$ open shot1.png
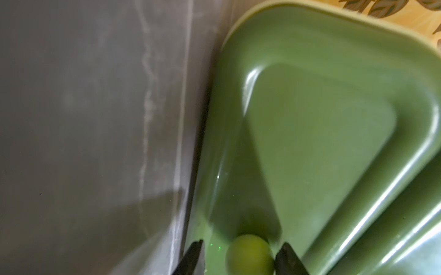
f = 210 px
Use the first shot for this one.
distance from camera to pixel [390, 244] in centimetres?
roughly 6.7 centimetres

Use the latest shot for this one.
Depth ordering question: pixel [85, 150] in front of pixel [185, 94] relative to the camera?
yes

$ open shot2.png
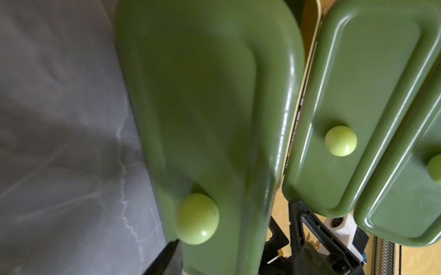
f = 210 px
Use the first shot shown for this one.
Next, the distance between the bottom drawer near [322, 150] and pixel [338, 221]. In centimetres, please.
roughly 2.9 centimetres

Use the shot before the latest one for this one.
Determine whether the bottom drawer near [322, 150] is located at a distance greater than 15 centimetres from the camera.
no

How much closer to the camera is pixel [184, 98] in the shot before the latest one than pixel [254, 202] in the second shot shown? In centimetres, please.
2.4 centimetres

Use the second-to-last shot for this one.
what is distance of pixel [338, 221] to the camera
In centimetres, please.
roughly 7.3 centimetres

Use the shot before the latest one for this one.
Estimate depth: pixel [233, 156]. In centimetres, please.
roughly 7.8 centimetres

